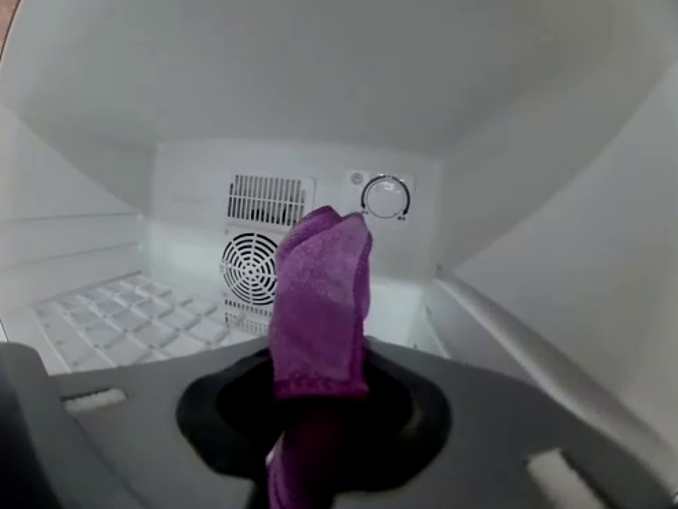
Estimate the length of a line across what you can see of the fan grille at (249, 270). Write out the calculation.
Actual size ≈ 7.3 cm
Opposite edges: (249, 232), (249, 303)
Size in the image = 303 - 232 = 71 px
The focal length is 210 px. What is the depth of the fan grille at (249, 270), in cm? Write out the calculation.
Depth = focal length × actual size / size in the image = 210 × 7.3 / 71 = 21.6 cm
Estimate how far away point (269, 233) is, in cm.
19.9
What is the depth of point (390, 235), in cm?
18.2
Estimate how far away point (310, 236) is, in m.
0.107
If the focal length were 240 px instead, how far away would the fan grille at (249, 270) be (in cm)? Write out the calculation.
Depth = focal length × actual size / size in the image = 240 × 7.3 / 71 = 24.7 cm
